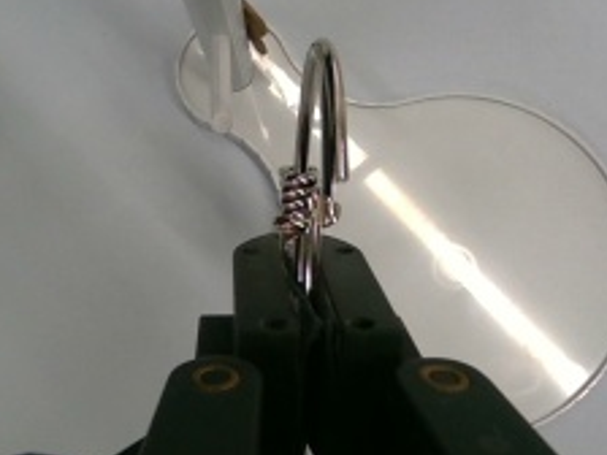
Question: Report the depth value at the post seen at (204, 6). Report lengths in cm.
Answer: 20 centimeters

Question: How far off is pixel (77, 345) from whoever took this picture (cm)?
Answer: 30 centimeters

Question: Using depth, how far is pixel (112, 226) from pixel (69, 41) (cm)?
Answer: 10 centimeters

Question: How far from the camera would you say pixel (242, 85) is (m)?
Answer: 0.28 meters

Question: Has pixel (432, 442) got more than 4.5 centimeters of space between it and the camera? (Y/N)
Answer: Y

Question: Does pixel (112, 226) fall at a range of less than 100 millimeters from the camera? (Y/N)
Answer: N

